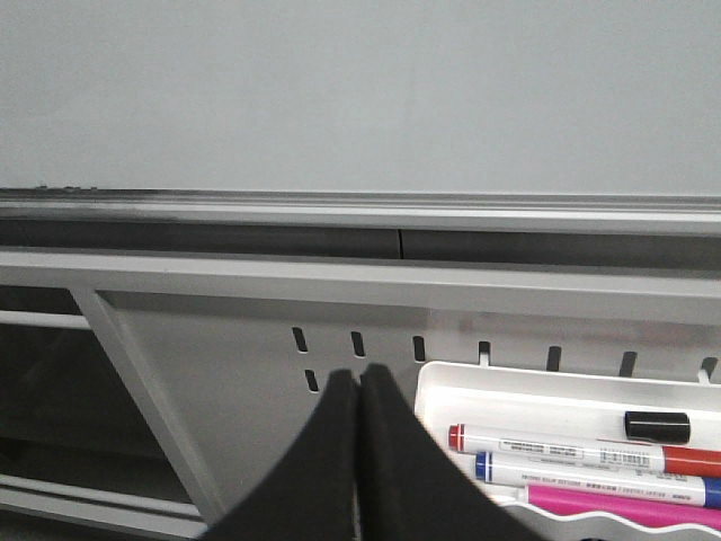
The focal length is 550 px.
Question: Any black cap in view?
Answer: Yes.

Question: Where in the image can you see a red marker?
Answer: (x=586, y=450)

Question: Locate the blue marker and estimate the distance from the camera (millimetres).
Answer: (x=597, y=477), 291 mm

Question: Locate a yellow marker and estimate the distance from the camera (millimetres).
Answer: Not visible.

